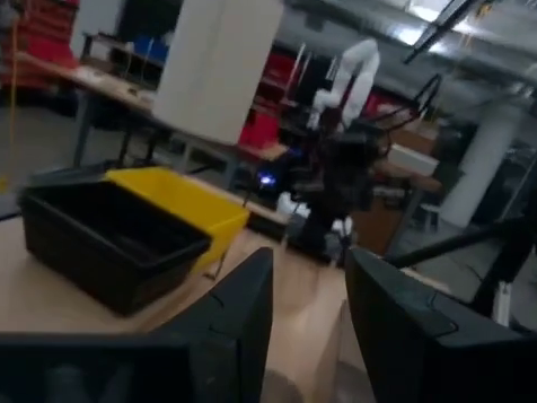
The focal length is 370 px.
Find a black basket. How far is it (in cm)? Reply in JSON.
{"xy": [116, 257], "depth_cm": 29.9}
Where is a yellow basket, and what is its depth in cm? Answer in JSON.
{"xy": [212, 212], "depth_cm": 51.2}
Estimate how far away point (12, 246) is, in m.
0.357
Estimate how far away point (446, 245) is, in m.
0.769
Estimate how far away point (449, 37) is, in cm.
417.8
